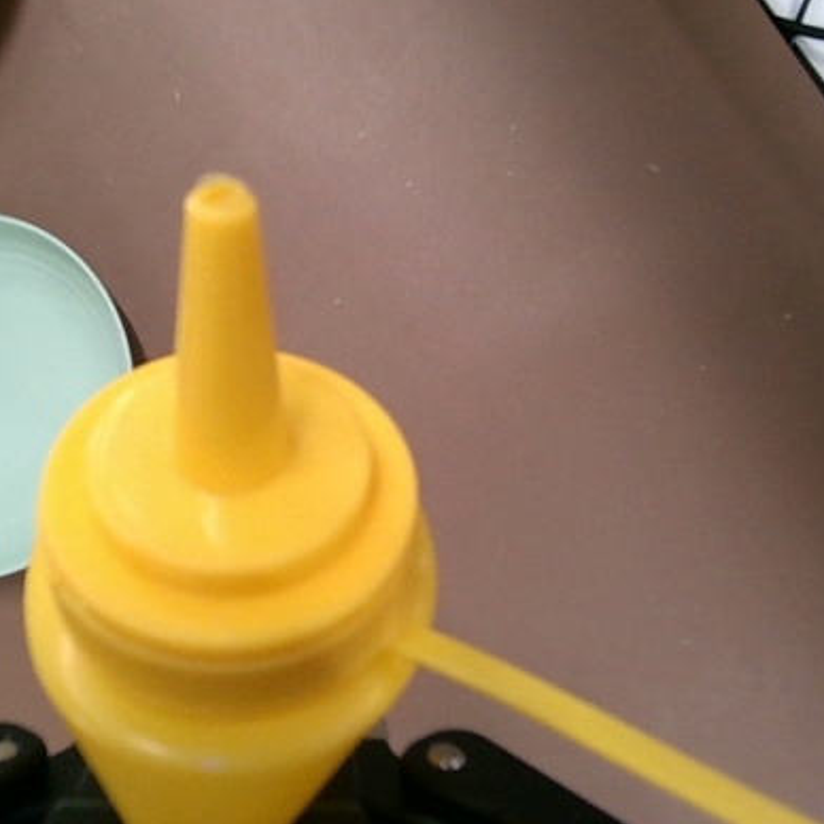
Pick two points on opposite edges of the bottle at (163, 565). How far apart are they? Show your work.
Physical size: about 4.6 cm
Edges: (30, 648), (393, 423)
Size in the image = sqrt((393 - 30)^2 + (648 - 423)^2) = 427 px
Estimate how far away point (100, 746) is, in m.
0.087
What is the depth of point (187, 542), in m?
0.076
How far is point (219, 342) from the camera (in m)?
0.076
